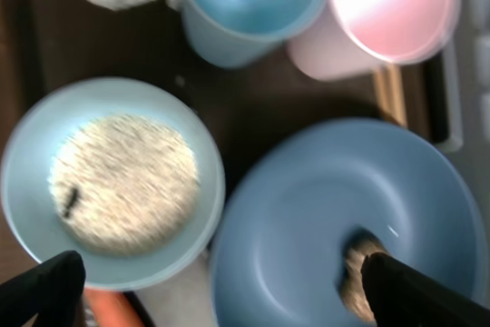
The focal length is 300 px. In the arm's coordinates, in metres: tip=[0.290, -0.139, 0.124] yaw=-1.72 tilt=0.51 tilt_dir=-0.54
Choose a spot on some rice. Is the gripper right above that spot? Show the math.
Rice: pixel (126, 163)
Going straight down, the gripper lands at: (193, 218)
Error right in the picture ≈ -0.044 m
Error up in the picture ≈ 0.035 m
Picture right, in the arm's axes = (cos(yaw), sin(yaw)) = (cos(-1.72), sin(-1.72)) = (-0.149, -0.989)
Picture up, in the arm's axes = (-sin(yaw), cos(yaw)) = (0.989, -0.149)
Move = error right × picture right + error up × picture up = -0.044 × (-0.149, -0.989) + 0.035 × (0.989, -0.149) = (0.041, 0.038) m
Target = tip + move = (0.290, -0.139) + (0.041, 0.038) = (0.331, -0.101) m
Length of the move = √(0.041² + 0.038²) = 0.056 m
Lined up (within 0.02 m)? 0.056 ≥ 0.02, so no
